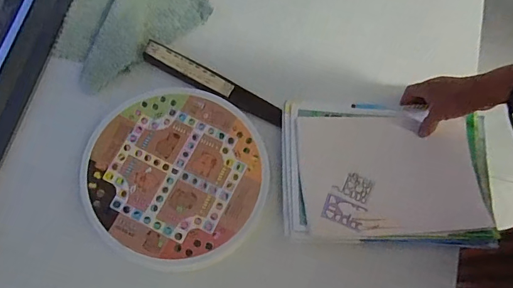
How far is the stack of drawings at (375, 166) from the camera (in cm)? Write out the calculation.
Endpoints: (281, 170), (489, 179)
Actual span ≈ 30.5 cm
Apparent span = sqrt((489 - 281)^2 + (179 - 170)^2) = 208 px
Focal length ≈ 380 px
Depth = focal length * actual span / apparent span = 380 * 30.5 / 208 = 55.7 cm
